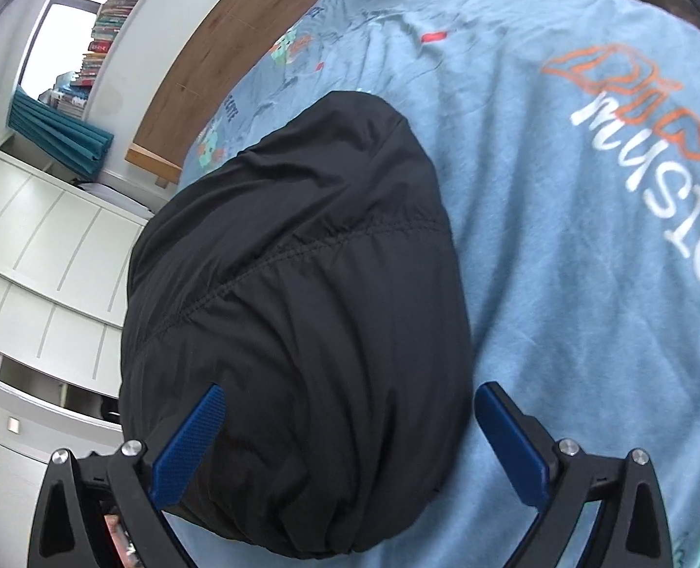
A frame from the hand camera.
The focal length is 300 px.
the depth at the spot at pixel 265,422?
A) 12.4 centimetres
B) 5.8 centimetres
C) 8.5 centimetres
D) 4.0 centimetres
A
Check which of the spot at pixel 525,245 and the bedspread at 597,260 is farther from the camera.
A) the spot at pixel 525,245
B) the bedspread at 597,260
A
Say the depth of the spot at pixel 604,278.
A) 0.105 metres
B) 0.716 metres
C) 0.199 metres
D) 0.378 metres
A
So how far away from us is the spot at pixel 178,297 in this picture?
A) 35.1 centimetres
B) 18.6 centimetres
B
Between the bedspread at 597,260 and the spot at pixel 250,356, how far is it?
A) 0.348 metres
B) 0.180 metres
B
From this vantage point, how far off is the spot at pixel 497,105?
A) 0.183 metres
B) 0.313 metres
A
